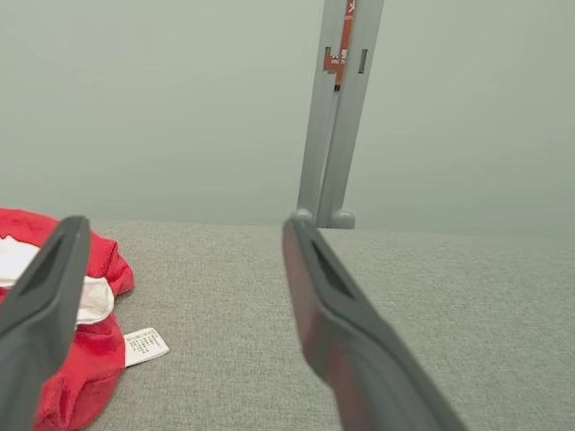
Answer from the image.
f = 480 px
**Question:** Who is nearer to the camera, the point at column 288, row 38 or the point at column 386, row 382?
**Answer:** The point at column 386, row 382

**Question:** Who is nearer to the camera, the point at column 564, row 102 or the point at column 119, row 399?
**Answer:** The point at column 119, row 399

**Question:** How far is the point at column 119, row 399 to the point at column 386, row 382 in cm?
**Answer:** 23.9 cm

**Question:** Give the 3D distance separating the point at column 288, row 38 and the point at column 83, row 160. (in cm)
**Answer:** 36.4 cm

**Question:** I'd like the distance from the camera to the point at column 156, row 215. (in cm)
**Answer:** 78.4 cm

**Question:** i need the depth for the point at column 280, row 87
(in cm)
**Answer:** 72.8 cm

